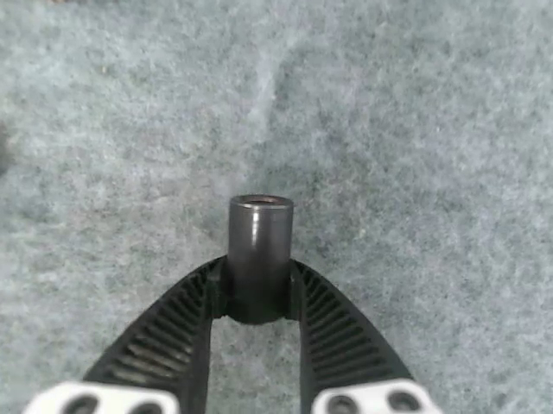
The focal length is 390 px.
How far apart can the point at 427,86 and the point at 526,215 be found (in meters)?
0.061

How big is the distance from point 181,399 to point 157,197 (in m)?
0.071

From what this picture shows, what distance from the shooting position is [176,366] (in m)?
0.082

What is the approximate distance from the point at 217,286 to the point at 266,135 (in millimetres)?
53

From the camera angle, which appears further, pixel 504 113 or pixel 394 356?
pixel 504 113

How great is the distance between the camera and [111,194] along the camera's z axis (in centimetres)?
12.8

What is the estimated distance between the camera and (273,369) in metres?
0.136

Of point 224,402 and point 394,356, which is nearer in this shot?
point 394,356

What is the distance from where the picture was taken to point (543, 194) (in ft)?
0.481

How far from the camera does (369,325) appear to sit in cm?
9.6

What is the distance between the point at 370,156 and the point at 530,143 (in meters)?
0.062

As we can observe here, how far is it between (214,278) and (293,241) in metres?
0.035

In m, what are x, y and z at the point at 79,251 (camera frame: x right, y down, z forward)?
(-0.063, 0.015, 0.128)

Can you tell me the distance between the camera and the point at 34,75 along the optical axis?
4.87 inches

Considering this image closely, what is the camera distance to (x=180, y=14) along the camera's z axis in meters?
0.128

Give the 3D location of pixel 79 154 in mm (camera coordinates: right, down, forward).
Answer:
(-62, -16, 126)

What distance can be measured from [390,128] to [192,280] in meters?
0.085

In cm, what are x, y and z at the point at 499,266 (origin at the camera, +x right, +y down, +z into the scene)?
(8.4, 2.3, 14.6)

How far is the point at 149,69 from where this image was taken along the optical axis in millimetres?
127

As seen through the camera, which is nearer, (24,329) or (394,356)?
(394,356)

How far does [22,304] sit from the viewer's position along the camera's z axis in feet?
0.415
